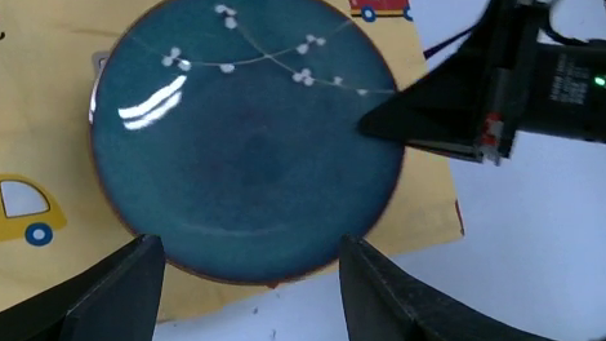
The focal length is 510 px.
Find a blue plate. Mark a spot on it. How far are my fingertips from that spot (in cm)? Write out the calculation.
Where the fingertips would meet: at (248, 244), depth ≈ 14.9 cm
Blue plate: at (245, 165), depth ≈ 34.7 cm
Ahead = object depth - fingertip depth = 34.7 - 14.9 = 19.8 cm
Right of the fingertips ≈ -1.0 cm
Down from the fingertips ≈ -3.2 cm
Straight-line distance = √(ahead² + right² + down²) = √(19.8² + (-1.0)² + (-3.2)²) = 20.1 cm
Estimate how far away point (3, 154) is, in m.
0.38
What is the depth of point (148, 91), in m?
0.34
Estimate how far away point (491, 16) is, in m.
0.32
